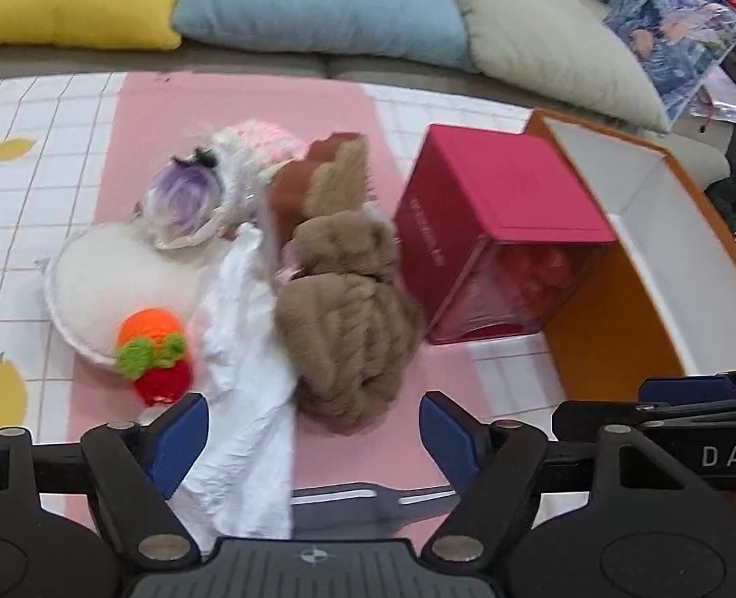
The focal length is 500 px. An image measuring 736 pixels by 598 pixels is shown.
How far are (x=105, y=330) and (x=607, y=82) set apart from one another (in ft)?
2.661

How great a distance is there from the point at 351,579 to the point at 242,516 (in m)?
0.212

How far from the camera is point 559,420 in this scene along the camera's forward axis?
0.191 m

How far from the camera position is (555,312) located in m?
0.404

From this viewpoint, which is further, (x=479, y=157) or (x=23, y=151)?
(x=23, y=151)

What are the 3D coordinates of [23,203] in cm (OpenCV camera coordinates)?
(-30.1, -8.4, 35.7)

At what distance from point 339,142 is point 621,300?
0.247 m

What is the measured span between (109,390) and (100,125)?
0.302 metres

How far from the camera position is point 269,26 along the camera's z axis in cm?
56.1

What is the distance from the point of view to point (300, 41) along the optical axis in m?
0.595

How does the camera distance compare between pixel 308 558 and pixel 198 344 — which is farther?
pixel 198 344

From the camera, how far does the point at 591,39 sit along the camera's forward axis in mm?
729

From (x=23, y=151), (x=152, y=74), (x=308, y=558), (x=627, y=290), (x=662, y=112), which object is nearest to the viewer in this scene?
(x=308, y=558)

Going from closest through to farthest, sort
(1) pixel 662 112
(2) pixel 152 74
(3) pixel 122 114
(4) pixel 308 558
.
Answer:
1. (4) pixel 308 558
2. (3) pixel 122 114
3. (2) pixel 152 74
4. (1) pixel 662 112

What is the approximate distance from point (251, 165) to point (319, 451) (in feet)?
0.691

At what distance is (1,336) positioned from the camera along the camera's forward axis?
0.284 metres

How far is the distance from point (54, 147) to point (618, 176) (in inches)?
24.33

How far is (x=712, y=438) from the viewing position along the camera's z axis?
11.2 cm

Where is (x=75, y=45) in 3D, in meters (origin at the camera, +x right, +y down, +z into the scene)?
(-0.375, -0.333, 0.507)

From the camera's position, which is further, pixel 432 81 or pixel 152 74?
pixel 432 81

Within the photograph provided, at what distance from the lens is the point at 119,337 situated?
10.07 inches

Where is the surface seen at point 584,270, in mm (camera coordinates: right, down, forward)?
(170, -21, 363)

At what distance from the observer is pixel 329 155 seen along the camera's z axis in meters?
0.372
